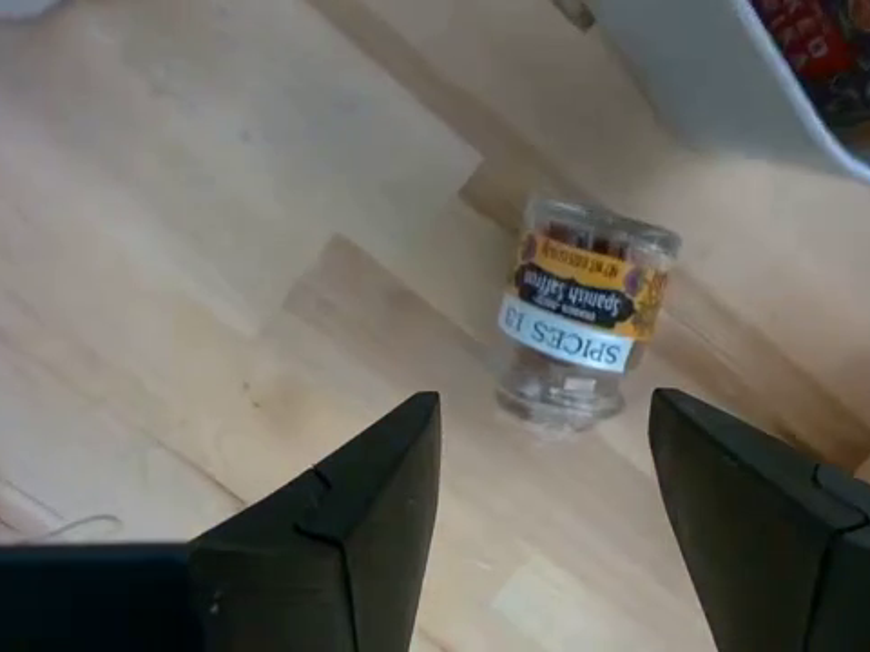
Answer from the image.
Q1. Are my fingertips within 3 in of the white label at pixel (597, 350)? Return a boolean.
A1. true

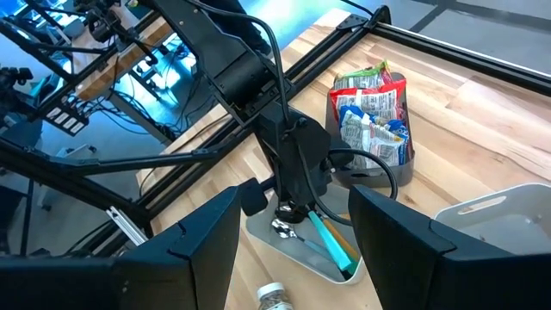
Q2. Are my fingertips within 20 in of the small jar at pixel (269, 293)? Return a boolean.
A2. true

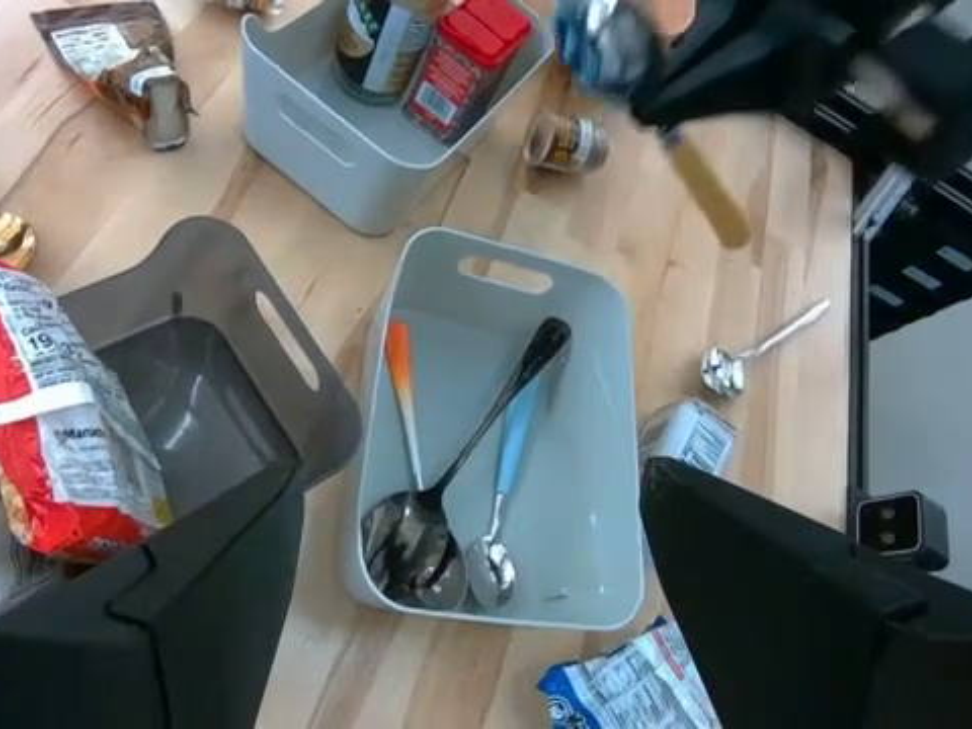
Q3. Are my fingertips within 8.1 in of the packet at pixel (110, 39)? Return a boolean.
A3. false

